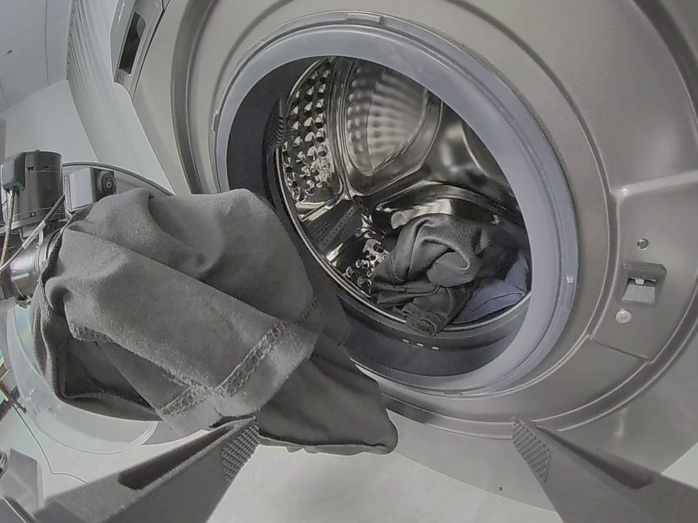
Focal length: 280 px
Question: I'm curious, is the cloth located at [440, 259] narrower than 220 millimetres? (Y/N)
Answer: Y

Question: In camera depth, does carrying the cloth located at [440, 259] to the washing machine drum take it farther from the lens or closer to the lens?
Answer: closer

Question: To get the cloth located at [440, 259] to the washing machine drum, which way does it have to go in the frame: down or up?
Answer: up

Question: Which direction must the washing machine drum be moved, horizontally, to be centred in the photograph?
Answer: left

